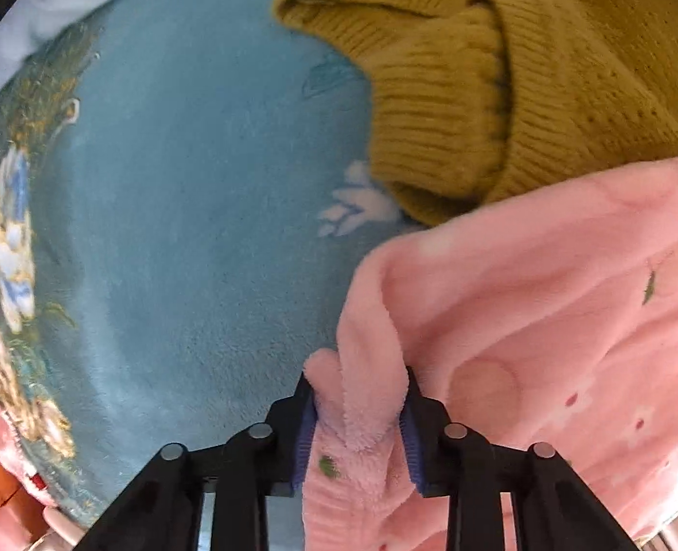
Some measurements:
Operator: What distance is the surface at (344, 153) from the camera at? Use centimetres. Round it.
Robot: Approximately 12 centimetres.
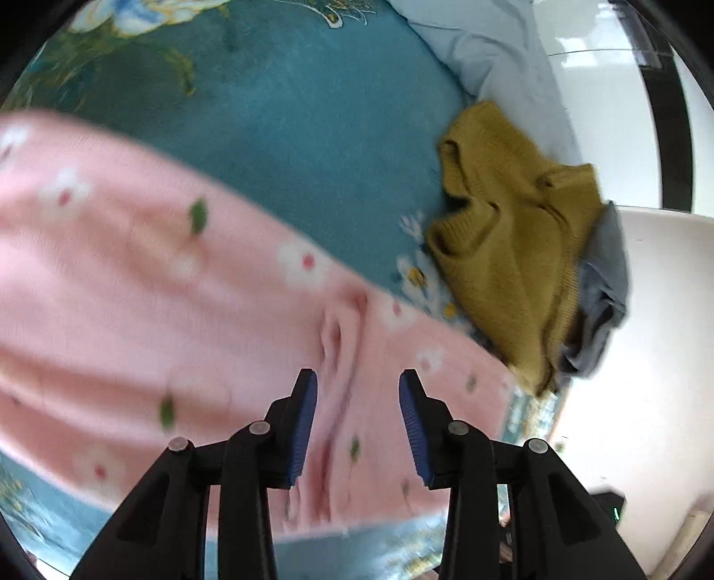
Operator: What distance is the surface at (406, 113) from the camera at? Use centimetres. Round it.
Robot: Approximately 22 centimetres.
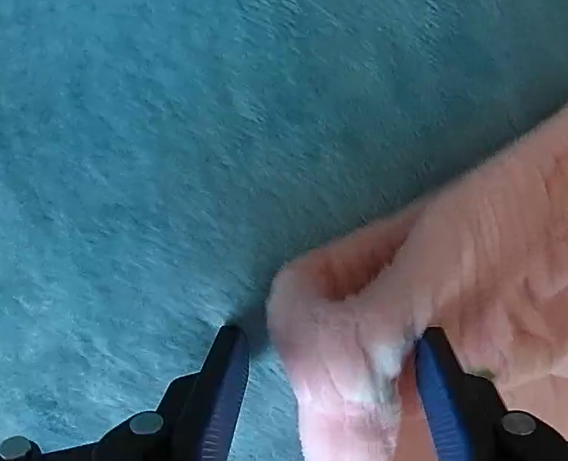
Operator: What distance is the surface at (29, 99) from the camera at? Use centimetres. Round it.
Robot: Approximately 10 centimetres.
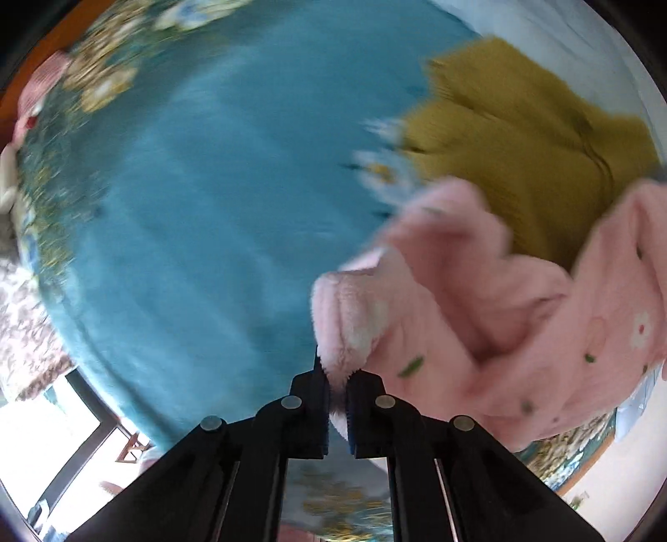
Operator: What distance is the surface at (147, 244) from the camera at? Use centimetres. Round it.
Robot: Approximately 23 centimetres.
